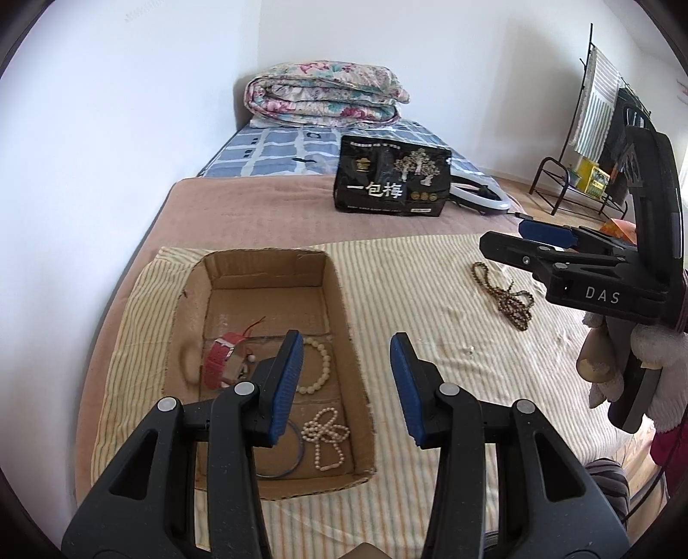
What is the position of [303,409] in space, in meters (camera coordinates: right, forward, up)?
(-0.041, 0.240, -0.139)

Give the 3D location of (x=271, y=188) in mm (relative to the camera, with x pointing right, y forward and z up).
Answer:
(-164, 561, 185)

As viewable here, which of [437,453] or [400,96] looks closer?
[437,453]

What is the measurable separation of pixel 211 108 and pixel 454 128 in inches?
63.18

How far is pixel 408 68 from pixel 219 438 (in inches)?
72.75

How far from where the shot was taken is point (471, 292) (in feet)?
1.272

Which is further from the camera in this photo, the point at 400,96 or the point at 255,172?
the point at 400,96

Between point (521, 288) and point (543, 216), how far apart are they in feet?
5.183

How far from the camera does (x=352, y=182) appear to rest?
48.3 centimetres

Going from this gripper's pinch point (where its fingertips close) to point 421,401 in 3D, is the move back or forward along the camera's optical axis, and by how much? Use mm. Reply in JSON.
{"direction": "back", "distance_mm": 59}

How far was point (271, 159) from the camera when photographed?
731 mm

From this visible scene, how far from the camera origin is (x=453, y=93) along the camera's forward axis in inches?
54.88

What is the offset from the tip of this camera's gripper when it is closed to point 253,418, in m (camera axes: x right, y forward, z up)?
(-0.027, -0.064, -0.009)

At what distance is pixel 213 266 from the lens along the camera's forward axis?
12.11 inches

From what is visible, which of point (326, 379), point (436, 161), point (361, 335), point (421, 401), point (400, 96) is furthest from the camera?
point (400, 96)

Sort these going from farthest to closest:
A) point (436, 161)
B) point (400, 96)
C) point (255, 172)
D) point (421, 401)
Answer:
point (400, 96) → point (255, 172) → point (436, 161) → point (421, 401)

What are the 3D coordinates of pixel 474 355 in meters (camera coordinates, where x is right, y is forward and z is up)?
(0.169, 0.305, -0.110)

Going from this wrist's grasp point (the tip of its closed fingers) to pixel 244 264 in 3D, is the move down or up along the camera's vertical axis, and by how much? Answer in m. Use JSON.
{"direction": "up", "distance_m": 0.044}

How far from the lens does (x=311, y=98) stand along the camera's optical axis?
0.982 metres

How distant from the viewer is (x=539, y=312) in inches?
14.45

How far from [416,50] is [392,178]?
4.673 feet

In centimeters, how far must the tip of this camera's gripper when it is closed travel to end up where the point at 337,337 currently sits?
15.6

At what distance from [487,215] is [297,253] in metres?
0.516

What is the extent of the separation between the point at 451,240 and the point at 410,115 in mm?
1441

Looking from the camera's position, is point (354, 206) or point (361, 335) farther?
point (354, 206)

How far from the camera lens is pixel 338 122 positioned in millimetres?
1084

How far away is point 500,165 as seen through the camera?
5.942 ft
